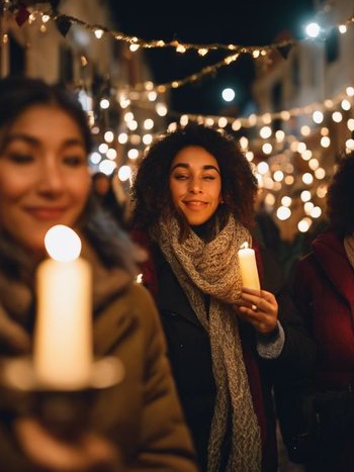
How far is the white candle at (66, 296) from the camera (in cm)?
124.9
